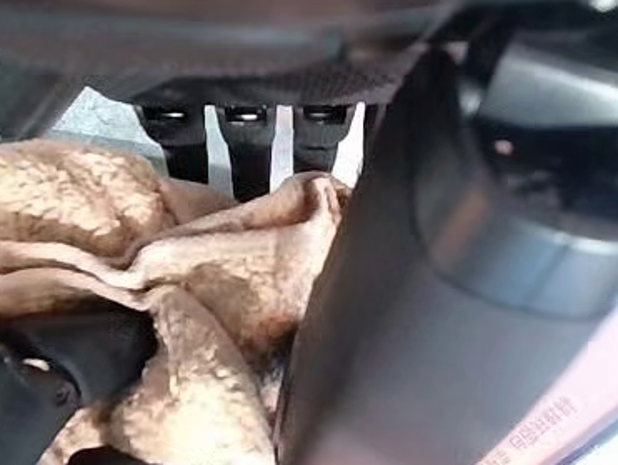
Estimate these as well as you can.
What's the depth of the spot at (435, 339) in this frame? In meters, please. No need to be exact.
0.07 meters
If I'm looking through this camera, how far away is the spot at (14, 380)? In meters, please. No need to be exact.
0.08 meters
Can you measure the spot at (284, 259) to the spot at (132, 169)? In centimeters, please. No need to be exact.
5 centimeters
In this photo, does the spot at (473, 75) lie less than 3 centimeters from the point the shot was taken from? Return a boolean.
False
